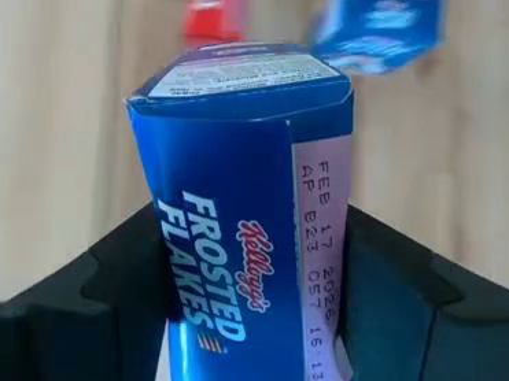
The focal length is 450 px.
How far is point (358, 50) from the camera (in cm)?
35.2
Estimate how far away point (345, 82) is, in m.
0.075
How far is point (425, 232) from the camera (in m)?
0.414
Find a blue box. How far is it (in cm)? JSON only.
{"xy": [240, 114], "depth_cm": 7.0}
